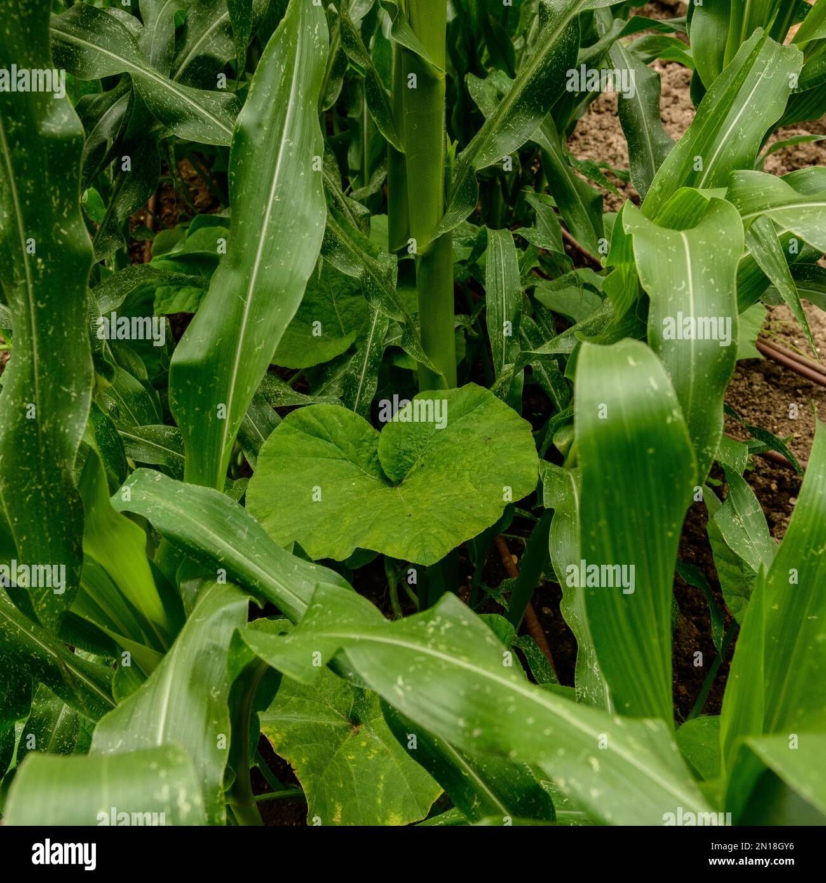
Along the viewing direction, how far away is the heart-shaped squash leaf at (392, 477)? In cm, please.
It's 93.6 cm away.
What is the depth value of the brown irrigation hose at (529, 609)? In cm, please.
Maybe 109.6 cm.
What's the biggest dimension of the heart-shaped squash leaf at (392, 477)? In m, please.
It measures roughly 0.251 m.
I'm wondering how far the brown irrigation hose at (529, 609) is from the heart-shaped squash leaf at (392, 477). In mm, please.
About 256 mm, straight-line.
